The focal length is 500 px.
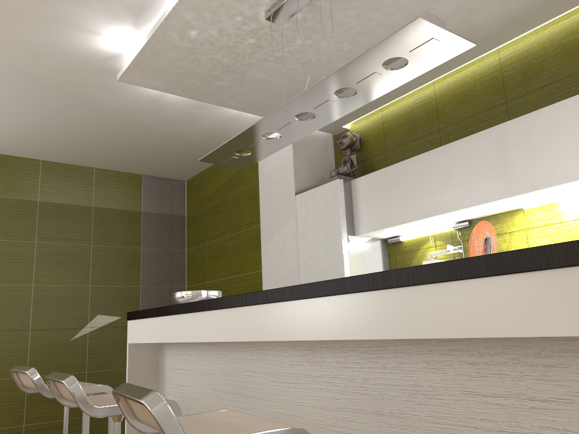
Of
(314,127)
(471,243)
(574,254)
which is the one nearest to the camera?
(574,254)

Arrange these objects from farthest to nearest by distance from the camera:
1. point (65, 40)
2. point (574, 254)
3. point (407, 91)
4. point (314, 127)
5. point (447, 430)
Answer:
point (407, 91)
point (65, 40)
point (314, 127)
point (447, 430)
point (574, 254)

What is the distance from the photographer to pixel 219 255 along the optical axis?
512cm

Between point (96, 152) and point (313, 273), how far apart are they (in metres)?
2.56

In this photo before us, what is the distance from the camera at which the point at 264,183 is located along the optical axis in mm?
4555

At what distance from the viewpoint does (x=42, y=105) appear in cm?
387

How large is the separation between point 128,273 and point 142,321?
245 cm

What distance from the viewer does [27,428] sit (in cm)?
451

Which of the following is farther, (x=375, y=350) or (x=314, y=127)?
(x=314, y=127)

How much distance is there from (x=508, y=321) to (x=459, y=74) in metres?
2.75

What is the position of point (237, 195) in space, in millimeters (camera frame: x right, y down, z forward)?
(-515, -215, 4942)

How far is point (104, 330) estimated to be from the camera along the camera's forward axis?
16.6 ft

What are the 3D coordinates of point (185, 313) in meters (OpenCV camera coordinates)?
(-0.53, 0.49, 2.53)

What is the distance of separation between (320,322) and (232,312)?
0.59 metres

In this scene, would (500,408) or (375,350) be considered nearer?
(500,408)

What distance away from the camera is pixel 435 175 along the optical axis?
3.19m

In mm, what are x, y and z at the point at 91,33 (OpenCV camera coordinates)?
(-1180, -1095, 2985)

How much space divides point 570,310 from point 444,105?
2.78 m

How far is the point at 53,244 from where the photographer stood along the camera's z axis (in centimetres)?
495

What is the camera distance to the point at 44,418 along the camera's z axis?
4.60 metres

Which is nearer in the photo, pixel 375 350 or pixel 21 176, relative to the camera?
pixel 375 350

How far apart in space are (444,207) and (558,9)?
1.28 m

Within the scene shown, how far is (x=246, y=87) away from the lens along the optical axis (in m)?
3.56
